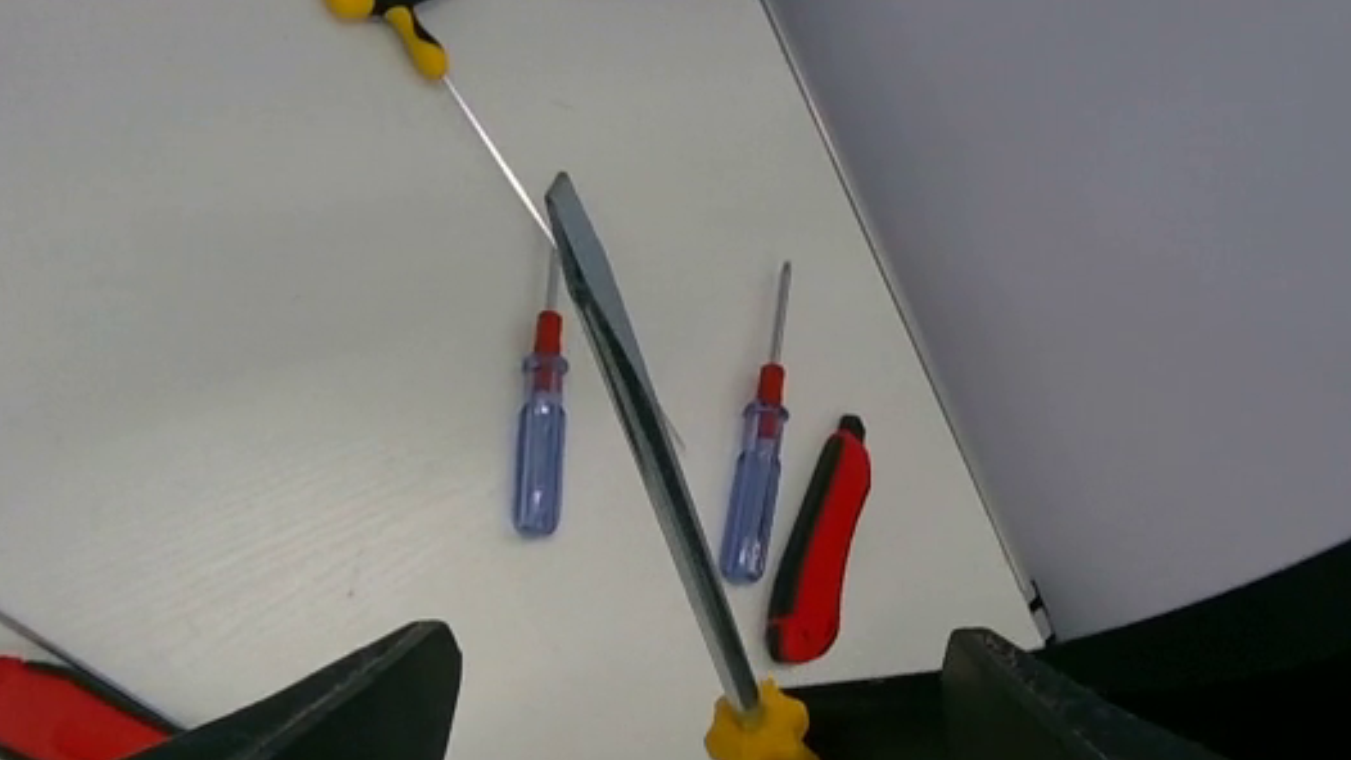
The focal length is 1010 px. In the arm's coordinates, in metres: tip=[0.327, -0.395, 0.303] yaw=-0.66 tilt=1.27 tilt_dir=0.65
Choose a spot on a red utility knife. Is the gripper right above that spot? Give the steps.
Red utility knife: pixel (807, 591)
Where the gripper would land: (212, 747)
Gap right in the picture ≈ 0.259 m
Gap up in the picture ≈ 0.092 m
Picture right, in the arm's axes = (cos(yaw), sin(yaw)) = (cos(-0.66), sin(-0.66)) = (0.790, -0.613)
Picture up, in the arm's axes = (-sin(yaw), cos(yaw)) = (0.613, 0.790)
Move = gap right × picture right + gap up × picture up = 0.259 × (0.790, -0.613) + 0.092 × (0.613, 0.790) = (0.261, -0.086) m
Target = tip + move = (0.327, -0.395) + (0.261, -0.086) = (0.588, -0.481) m
Distance to move = √(0.261² + (-0.086)²) = 0.275 m
Lined up (within 0.02 m)? 0.275 ≥ 0.02, so no
